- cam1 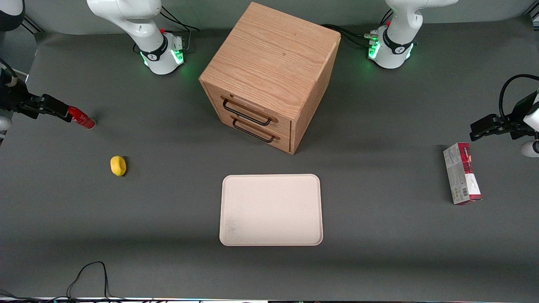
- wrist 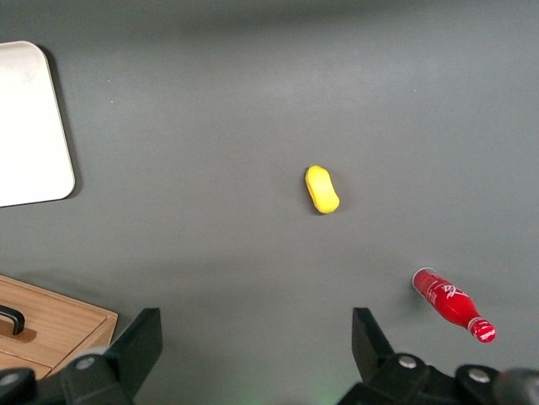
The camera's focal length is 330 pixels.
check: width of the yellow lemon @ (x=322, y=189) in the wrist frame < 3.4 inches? yep
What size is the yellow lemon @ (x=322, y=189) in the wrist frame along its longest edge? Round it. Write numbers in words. three inches
